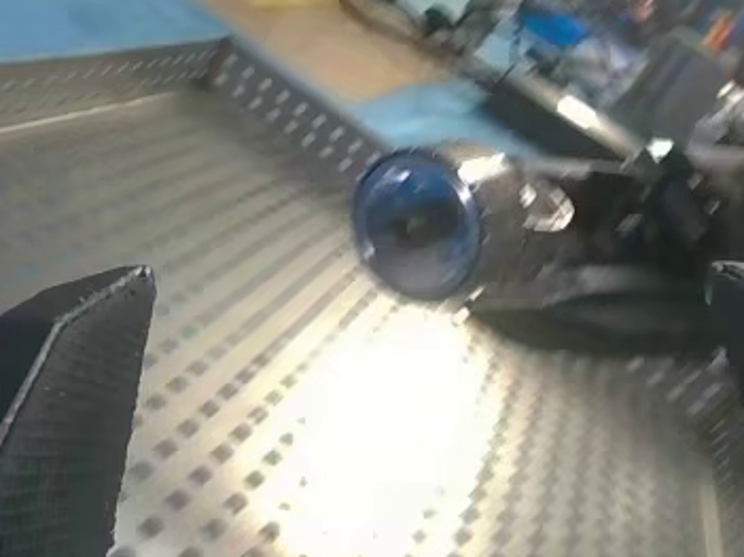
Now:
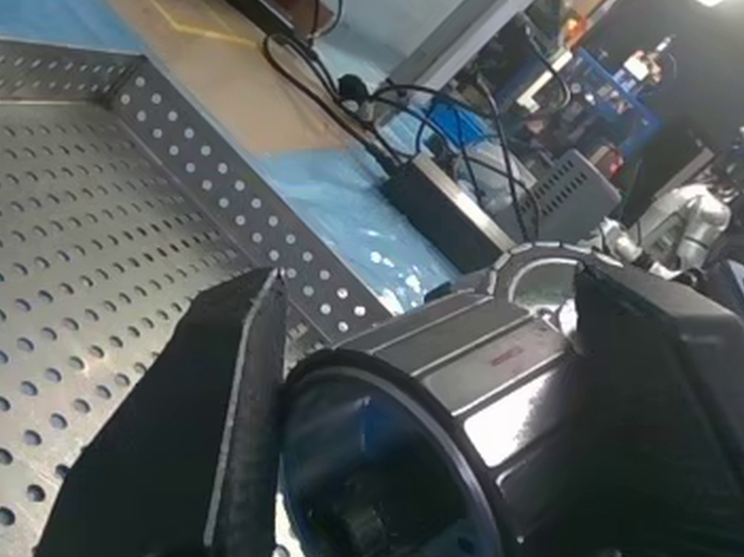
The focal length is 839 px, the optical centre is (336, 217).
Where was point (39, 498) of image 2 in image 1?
[210, 417]
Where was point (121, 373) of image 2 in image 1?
[260, 312]
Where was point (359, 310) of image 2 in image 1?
hidden
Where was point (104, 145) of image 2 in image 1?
[211, 124]
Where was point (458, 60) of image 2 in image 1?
out of view
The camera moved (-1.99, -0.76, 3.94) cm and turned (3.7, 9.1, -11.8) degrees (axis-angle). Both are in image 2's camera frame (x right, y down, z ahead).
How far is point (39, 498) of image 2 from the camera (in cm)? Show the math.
In image 1: (210, 417)
Lens distortion: small
With the camera's turn undone = (210, 417) rotated by (-3.7, -9.1, 11.8) degrees = (20, 438)
Shift in y = 438 − 498 = -60 px
Pixels from centre = 438 − 217 = 221 px
Depth = (focal length × move down − pixels from centre × move ahead) ÷ shift = (839 × (-0.76) − 221 × 3.94) ÷ (-60) = (-637.64 − 870.74) ÷ (-60) = -1508.38 ÷ (-60) = 25.1 cm
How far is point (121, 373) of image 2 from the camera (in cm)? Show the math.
In image 1: (260, 312)
Lens distortion: small
With the camera's turn undone = (260, 312) rotated by (-3.7, -9.1, 11.8) degrees = (98, 338)
Shift in y = 338 − 373 = -35 px
Pixels from centre = 338 − 217 = 121 px
Depth = (focal length × move down − pixels from centre × move ahead) ÷ shift = (839 × (-0.76) − 121 × 3.94) ÷ (-35) = (-637.64 − 476.74) ÷ (-35) = -1114.38 ÷ (-35) = 31.8 cm
